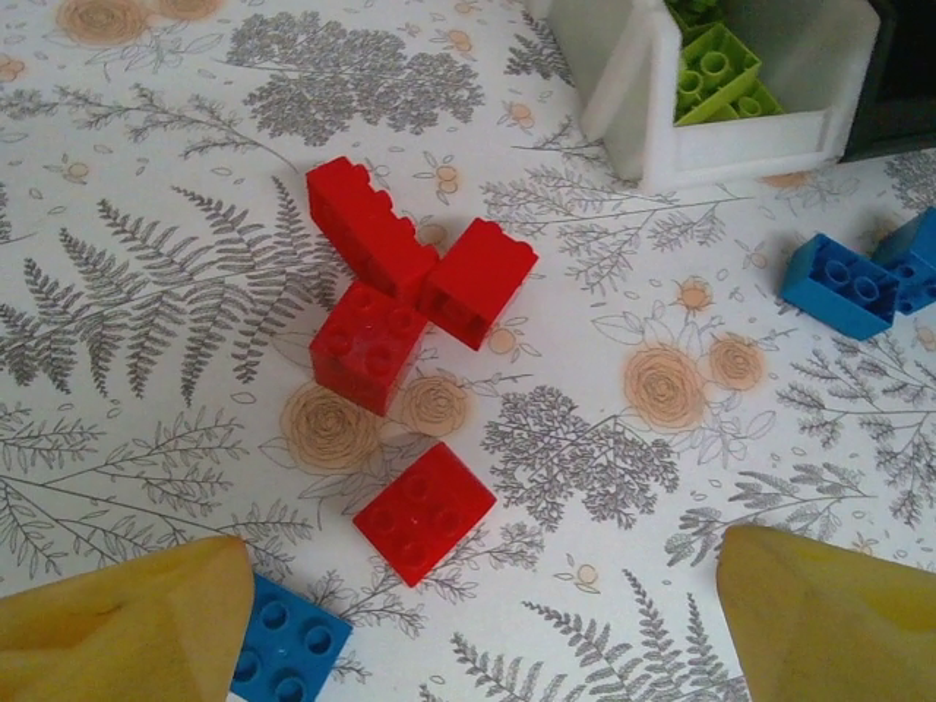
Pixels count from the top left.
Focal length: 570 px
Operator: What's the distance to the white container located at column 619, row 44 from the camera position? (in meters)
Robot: around 0.260m
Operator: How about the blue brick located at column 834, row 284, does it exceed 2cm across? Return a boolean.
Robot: true
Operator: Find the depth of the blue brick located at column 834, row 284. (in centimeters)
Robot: around 27.6cm
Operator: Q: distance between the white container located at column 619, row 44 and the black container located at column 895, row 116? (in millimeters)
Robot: around 162mm
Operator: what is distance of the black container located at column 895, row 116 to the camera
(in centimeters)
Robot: around 29.8cm
